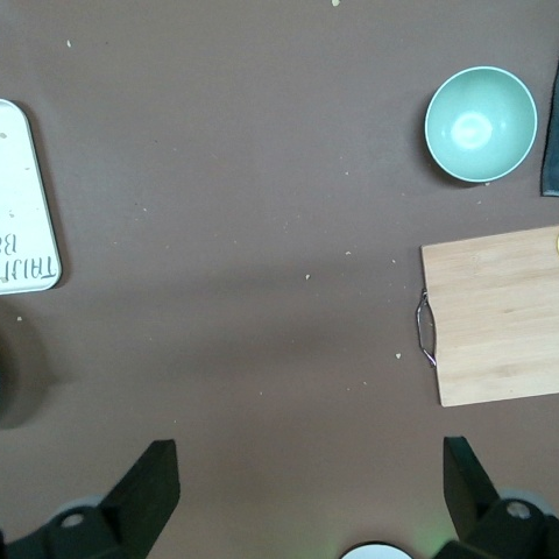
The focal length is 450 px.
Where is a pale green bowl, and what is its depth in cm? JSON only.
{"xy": [482, 117], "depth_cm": 57.7}
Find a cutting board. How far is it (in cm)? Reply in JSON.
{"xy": [518, 313], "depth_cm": 62.0}
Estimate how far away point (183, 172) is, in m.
0.621
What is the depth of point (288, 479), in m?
0.700
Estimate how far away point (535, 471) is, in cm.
67.4
